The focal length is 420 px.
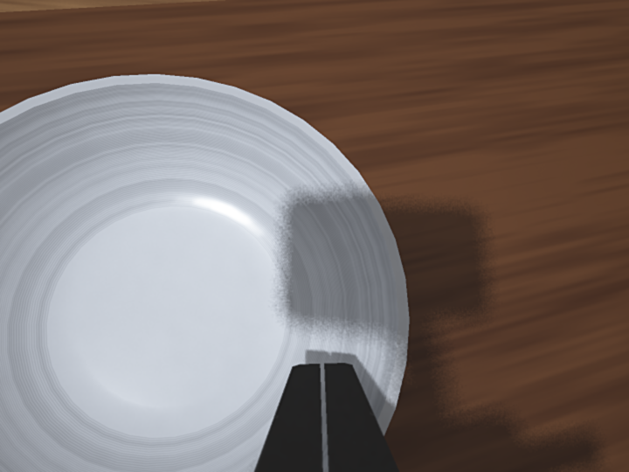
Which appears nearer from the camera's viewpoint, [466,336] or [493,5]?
[466,336]

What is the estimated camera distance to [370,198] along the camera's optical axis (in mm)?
120

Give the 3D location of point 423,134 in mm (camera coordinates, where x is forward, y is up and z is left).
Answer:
(169, 41, -44)

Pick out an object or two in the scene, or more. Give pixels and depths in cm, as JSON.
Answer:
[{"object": "bowl", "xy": [180, 276], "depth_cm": 13.1}]

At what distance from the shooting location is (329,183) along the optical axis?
0.127 meters

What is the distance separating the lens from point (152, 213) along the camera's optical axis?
13.6 centimetres

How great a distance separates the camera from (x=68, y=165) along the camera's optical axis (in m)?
0.123

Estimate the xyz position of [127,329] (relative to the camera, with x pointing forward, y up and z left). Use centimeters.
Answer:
(12.4, -2.8, 5.6)

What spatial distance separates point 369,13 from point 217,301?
14.1cm

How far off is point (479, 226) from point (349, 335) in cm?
7.4

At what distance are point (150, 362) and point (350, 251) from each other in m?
0.067

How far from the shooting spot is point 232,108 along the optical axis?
0.126 metres

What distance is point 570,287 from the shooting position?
16.0 centimetres

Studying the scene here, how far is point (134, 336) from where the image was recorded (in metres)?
0.124

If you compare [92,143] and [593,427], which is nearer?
[92,143]

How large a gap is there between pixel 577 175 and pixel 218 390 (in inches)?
6.53

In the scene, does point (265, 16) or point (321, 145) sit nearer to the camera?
point (321, 145)

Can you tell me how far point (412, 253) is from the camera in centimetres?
15.2
